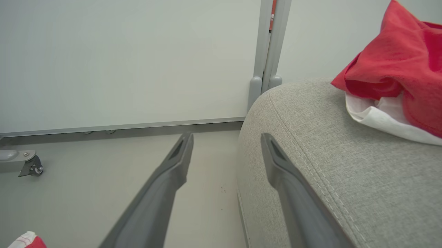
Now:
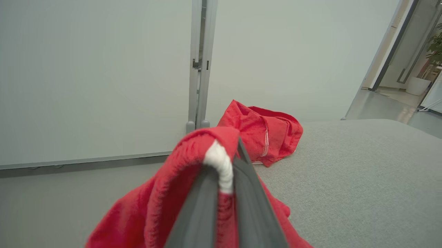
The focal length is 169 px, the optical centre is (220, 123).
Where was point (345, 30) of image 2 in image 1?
out of view
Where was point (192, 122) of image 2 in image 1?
[258, 79]
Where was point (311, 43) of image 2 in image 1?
out of view
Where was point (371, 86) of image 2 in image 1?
out of view
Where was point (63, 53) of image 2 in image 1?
out of view
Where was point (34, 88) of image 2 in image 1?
[66, 36]
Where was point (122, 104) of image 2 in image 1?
[169, 54]
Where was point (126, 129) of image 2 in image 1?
[176, 88]
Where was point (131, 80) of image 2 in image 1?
[178, 15]
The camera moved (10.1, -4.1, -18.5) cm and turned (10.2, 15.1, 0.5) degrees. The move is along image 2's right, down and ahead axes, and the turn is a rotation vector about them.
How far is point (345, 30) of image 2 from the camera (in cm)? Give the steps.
Same point in image 1: out of view, so can't triangulate
Estimated depth ~ 78.1 cm
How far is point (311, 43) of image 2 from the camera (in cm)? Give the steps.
Same point in image 1: out of view, so can't triangulate
Estimated depth ~ 76.4 cm
